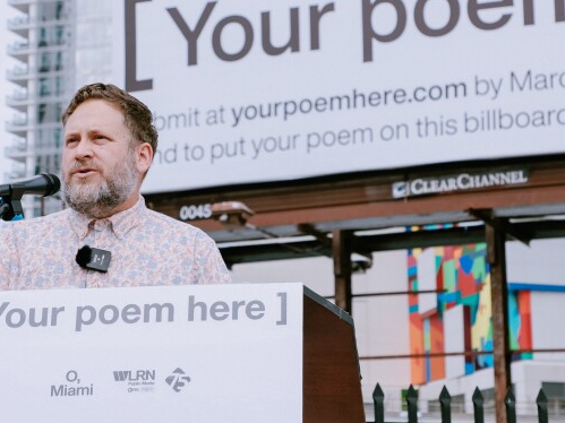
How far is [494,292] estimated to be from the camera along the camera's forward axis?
1769cm

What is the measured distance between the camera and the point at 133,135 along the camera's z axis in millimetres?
3797

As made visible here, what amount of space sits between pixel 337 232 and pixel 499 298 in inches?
106

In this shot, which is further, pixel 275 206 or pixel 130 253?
pixel 275 206

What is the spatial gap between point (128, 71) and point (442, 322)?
25.5ft

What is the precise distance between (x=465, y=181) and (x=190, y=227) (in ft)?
45.1

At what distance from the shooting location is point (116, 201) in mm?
3762

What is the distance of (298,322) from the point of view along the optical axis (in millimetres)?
3090

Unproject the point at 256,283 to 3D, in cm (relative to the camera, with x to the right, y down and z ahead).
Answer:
(-6, 18, 320)

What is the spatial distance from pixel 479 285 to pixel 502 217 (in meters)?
5.74

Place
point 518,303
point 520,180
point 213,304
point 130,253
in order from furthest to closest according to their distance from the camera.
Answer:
point 518,303
point 520,180
point 130,253
point 213,304

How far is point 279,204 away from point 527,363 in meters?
24.0

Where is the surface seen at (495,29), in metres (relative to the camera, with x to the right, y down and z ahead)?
(2.85, -2.44, 17.27)

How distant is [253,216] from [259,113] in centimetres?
149

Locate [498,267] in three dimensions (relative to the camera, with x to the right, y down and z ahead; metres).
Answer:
(3.00, 0.78, 17.94)

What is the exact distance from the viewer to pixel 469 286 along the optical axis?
2308 cm

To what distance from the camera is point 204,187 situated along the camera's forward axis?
1864 centimetres

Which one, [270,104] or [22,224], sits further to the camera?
[270,104]

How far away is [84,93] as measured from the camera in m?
3.80

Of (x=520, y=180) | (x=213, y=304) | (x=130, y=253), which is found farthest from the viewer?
(x=520, y=180)

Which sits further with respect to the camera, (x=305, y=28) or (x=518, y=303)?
(x=518, y=303)

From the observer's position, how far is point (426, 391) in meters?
24.7

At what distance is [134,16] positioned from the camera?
1947cm
